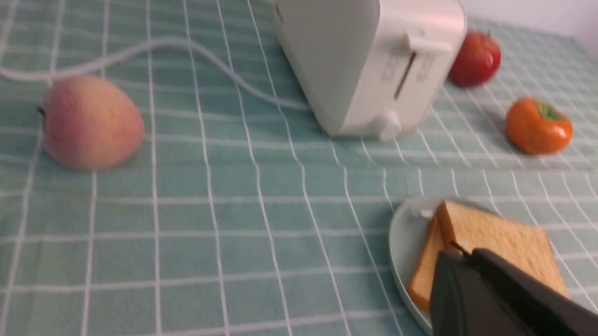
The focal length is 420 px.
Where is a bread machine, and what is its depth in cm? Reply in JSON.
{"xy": [355, 60], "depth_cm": 41.3}
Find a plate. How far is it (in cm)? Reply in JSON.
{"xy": [401, 235], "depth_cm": 42.3}
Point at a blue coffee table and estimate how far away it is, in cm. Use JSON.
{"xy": [233, 209], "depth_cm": 37.8}
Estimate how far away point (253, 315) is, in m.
0.322
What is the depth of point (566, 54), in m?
0.991
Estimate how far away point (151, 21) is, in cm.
49.8
